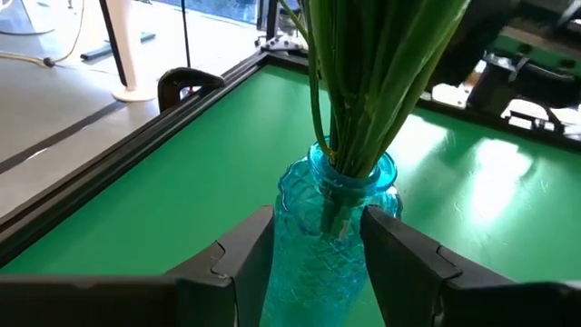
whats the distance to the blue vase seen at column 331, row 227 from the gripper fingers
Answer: 6 mm
